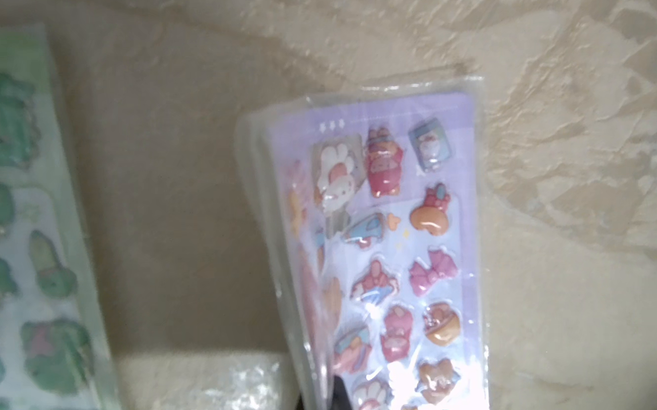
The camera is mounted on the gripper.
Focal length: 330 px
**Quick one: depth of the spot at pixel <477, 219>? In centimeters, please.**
Approximately 11.1 centimeters.

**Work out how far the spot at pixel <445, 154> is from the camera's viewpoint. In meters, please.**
Approximately 0.103 meters.

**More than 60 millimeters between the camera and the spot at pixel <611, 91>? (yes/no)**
Yes.

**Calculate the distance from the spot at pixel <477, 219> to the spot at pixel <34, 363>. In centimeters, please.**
Approximately 13.1 centimeters.

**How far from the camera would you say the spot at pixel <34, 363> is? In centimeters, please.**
Approximately 8.4 centimeters.

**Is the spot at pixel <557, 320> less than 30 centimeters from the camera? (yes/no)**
Yes.

